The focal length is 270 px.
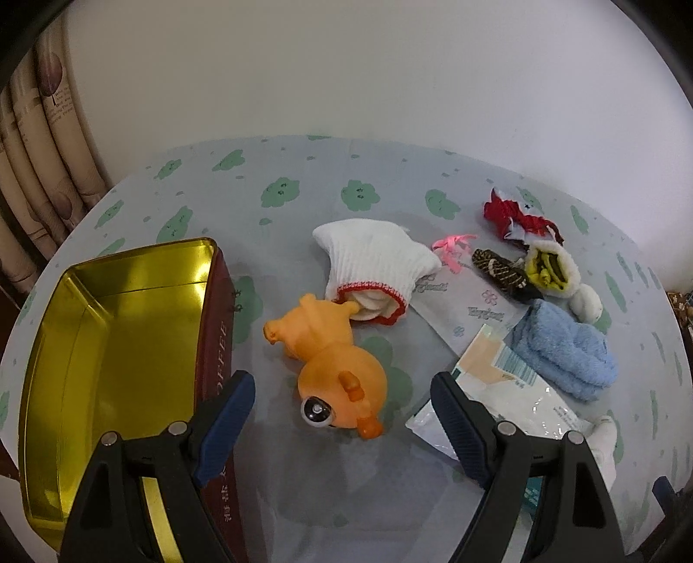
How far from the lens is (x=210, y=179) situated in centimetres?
30.9

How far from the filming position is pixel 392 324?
19.0cm

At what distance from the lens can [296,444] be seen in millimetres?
141

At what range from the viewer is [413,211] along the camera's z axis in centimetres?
27.3

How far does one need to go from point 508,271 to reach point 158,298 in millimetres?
301

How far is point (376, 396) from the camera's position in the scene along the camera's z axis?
4.72 inches

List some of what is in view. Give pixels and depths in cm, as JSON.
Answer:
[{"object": "white sock", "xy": [377, 259], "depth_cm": 18.0}, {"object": "orange toy", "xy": [333, 368], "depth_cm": 11.9}, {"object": "open gold-lined tin", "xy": [113, 328], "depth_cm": 17.5}, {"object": "blue towel", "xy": [563, 359], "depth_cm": 14.6}, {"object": "round table", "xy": [302, 182], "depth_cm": 29.9}]

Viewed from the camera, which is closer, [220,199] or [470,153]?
[220,199]

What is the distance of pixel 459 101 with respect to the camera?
0.291 m

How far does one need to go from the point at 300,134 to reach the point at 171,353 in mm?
383

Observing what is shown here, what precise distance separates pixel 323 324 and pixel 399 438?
8.5cm

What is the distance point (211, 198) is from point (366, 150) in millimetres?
227

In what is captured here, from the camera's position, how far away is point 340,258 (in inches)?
7.18

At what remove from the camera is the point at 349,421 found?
0.378 ft

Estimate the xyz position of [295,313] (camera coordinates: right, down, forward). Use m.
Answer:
(-0.026, 0.009, 0.145)

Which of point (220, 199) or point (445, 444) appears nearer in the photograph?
point (445, 444)

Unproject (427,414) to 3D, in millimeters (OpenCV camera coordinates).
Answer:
(52, 71, 145)

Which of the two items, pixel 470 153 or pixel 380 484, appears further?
pixel 470 153
